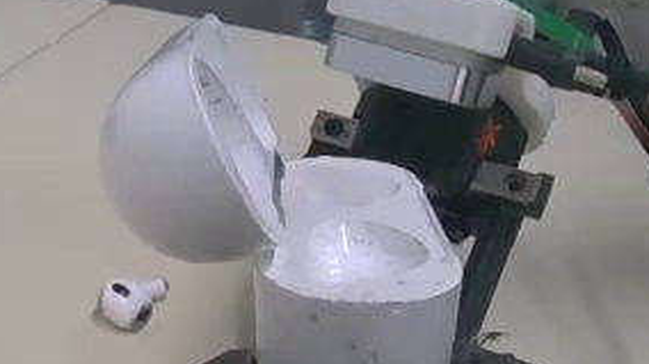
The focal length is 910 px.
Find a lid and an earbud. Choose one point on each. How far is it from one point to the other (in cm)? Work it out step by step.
Lid: at (190, 145), depth ~ 9.3 cm
Earbud: at (124, 305), depth ~ 28.6 cm
Gap across the image ~ 4.4 cm
Depth gap = 28.6 - 9.3 = 19.3 cm
Straight-line distance = sqrt(gap across the image**2 + depth gap**2) = sqrt(4.4**2 + 19.3**2) = 19.8 cm
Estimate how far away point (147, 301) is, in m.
0.29
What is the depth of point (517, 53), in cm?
24.7
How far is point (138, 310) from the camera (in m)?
0.29
